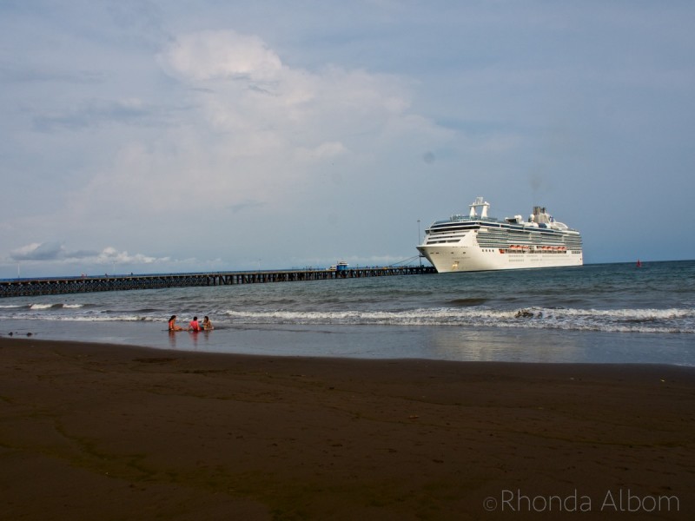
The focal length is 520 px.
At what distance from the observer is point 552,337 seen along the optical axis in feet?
44.4

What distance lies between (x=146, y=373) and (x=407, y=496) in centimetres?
719

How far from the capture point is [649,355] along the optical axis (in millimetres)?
10320

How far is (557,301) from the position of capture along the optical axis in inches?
898

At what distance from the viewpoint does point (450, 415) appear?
5848mm

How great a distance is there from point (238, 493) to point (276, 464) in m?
0.60

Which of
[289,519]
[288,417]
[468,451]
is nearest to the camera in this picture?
[289,519]

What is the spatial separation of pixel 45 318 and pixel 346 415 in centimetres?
2745

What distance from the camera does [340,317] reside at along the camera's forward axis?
70.4ft

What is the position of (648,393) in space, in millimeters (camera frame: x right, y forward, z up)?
(4023, 6930, -1782)

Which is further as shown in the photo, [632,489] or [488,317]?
[488,317]

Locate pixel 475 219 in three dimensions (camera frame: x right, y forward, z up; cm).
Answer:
(1670, 6756, 538)

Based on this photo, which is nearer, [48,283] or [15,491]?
[15,491]

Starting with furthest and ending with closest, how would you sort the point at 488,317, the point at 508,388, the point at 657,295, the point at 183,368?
the point at 657,295 → the point at 488,317 → the point at 183,368 → the point at 508,388

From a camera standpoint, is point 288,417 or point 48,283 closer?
point 288,417

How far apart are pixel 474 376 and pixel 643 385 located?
242 centimetres

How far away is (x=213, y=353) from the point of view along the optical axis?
1246 cm

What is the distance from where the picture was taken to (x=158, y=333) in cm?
1847

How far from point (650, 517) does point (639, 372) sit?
5.97 metres

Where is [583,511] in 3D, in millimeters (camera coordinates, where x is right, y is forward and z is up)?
(1504, 3307, -1604)

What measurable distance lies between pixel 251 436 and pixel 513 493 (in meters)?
2.47

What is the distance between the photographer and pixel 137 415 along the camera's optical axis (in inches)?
230

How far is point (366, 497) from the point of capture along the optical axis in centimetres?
347
